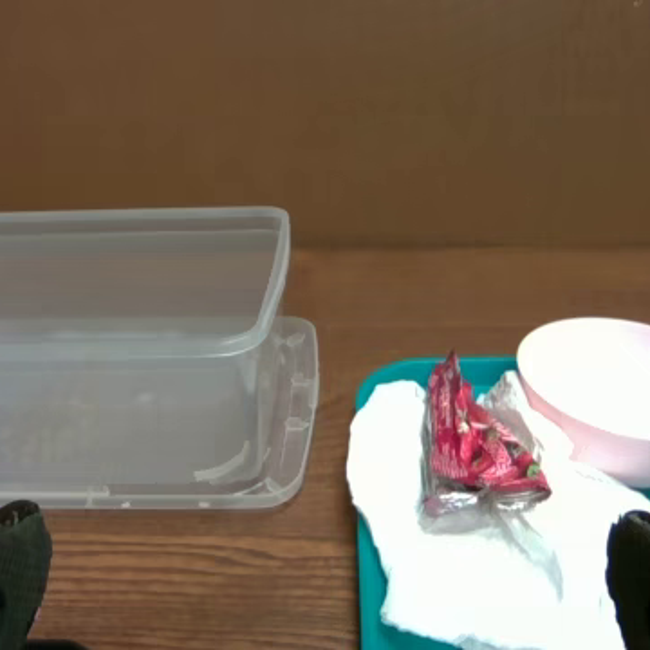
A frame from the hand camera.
Operator check: the white napkin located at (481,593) left or right of TCP? -> Right
Tell me if the red snack wrapper is further right than the fingers. -> Yes
How much further along its pointing direction must the tool tip go to reach the level of the white napkin? No need to be exact. -> 0.10 metres
Tell me the along-axis distance from the gripper's tips to the red snack wrapper. No need to be exact. -> 0.17 metres
